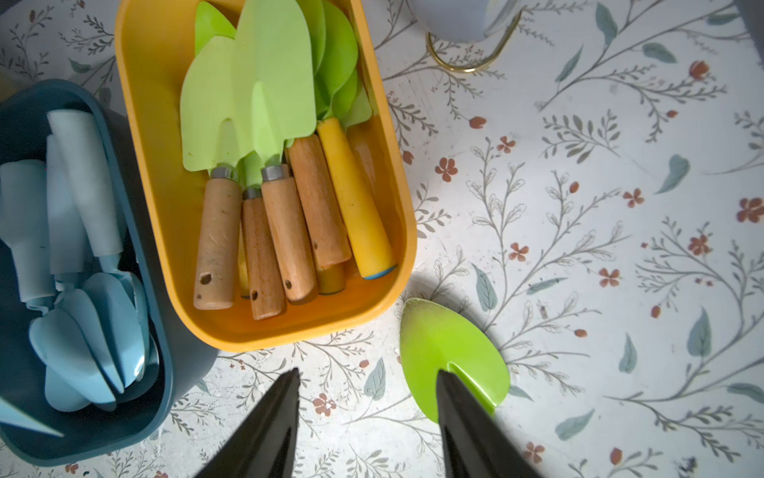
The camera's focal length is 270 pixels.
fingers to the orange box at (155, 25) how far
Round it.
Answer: The gap between the jaw tips and the orange box is about 26 cm.
